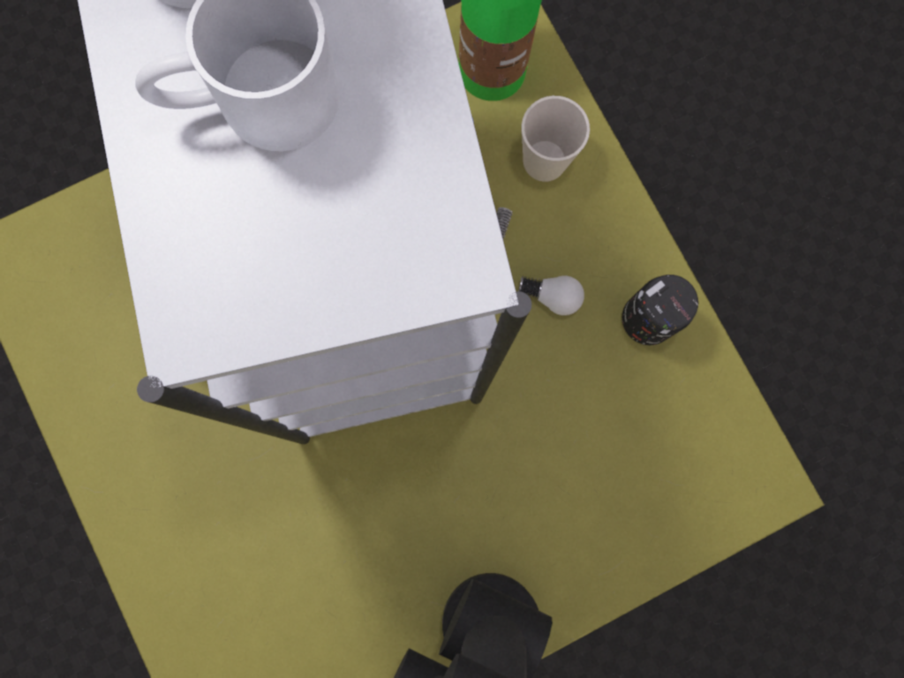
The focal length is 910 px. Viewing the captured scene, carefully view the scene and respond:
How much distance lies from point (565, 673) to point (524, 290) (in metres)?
0.93

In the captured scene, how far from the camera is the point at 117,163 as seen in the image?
0.53 metres

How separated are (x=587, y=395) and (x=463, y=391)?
0.15 m

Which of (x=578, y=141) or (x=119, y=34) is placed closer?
(x=119, y=34)

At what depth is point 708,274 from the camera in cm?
183.6

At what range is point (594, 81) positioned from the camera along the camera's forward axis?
1.90 metres

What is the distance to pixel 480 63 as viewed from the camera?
3.519ft

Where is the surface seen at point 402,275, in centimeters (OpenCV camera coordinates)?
(-2.9, -3.6, 52.6)

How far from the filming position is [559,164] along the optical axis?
1067mm

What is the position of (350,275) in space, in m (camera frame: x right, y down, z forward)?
(-0.058, -0.036, 0.525)

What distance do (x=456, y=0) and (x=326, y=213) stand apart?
5.026 feet

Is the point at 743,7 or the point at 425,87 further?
the point at 743,7

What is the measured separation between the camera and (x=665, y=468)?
1.10m

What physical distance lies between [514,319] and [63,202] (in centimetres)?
82.0

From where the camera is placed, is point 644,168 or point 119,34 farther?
point 644,168

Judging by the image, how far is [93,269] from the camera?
3.699ft

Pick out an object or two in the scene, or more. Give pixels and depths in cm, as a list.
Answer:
- bulb (555, 293): 108.7 cm
- mug (254, 64): 54.0 cm

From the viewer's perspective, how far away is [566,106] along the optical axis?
1.07 metres
